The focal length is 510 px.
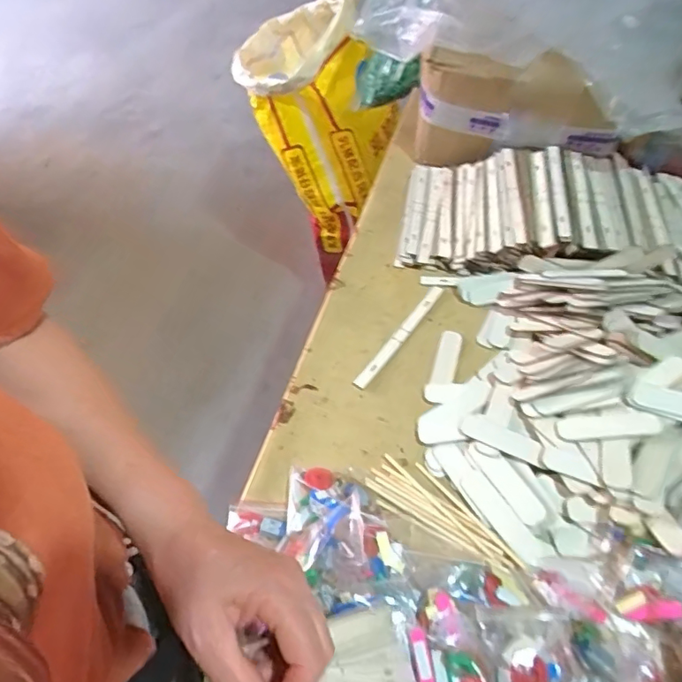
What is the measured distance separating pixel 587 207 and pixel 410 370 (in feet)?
1.11

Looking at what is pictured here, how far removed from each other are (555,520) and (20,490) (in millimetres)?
493

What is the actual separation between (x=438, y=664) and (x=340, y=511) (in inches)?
6.26

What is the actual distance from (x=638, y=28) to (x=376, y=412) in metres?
0.61

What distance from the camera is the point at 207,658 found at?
0.882 ft

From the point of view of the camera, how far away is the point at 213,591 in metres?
0.28

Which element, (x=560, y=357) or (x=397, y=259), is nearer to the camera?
(x=560, y=357)

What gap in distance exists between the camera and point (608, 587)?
49.4cm

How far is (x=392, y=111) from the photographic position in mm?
1232

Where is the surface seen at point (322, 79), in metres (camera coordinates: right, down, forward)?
(-0.039, -0.530, 1.042)

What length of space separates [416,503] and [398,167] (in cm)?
56.7

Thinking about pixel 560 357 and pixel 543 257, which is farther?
pixel 543 257

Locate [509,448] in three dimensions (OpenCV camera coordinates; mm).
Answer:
(185, 118, 564)

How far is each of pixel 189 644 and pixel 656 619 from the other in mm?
434

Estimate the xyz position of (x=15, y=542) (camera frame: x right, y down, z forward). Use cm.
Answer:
(-12.7, 7.9, 20.0)

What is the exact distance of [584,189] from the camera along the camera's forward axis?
0.72 m

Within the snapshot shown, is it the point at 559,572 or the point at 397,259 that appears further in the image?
the point at 397,259

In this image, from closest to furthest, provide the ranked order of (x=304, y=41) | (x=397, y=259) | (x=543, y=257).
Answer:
(x=543, y=257) < (x=397, y=259) < (x=304, y=41)

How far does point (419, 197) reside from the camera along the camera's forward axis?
2.624ft

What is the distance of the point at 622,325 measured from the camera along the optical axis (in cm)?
60.8

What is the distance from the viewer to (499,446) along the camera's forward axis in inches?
22.37

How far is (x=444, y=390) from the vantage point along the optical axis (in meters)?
0.63

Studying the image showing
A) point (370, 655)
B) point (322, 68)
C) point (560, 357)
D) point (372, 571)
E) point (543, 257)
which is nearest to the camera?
point (370, 655)
